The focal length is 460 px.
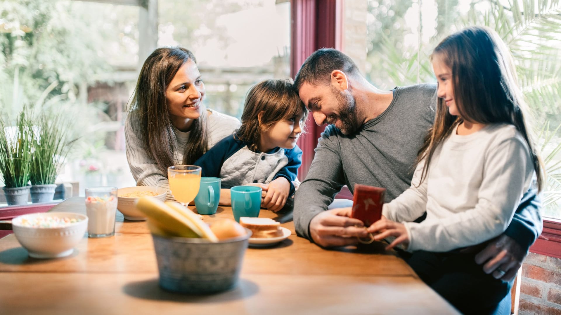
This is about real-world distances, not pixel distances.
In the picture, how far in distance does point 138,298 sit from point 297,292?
0.32 meters

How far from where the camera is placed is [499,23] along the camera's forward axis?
2229 millimetres

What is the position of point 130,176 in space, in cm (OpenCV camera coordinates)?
(-107, 14, 327)

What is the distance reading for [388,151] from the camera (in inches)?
68.6

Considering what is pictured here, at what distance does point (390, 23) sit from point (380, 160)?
1.39 metres

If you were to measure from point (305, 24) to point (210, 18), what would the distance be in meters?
0.66

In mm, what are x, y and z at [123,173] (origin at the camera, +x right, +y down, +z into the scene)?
(-1118, 111, 3254)

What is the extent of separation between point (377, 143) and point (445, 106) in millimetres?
370

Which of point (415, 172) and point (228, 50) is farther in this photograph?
point (228, 50)

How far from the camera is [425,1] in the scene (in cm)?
262

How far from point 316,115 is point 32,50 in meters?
2.09

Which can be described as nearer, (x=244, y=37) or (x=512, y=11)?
(x=512, y=11)

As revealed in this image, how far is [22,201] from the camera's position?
2797 mm

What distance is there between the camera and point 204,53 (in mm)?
3215

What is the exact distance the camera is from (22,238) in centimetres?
109

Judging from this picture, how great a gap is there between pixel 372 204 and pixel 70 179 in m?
2.50

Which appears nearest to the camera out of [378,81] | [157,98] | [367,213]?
[367,213]

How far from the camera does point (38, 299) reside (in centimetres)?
89

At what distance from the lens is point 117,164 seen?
3246 mm

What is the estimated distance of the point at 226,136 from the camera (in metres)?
2.21

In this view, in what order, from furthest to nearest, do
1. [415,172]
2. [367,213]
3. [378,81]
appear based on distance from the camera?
[378,81] > [415,172] > [367,213]

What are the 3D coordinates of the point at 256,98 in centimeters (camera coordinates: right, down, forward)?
(-11, -27, 206)

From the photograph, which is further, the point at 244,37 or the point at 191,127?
the point at 244,37
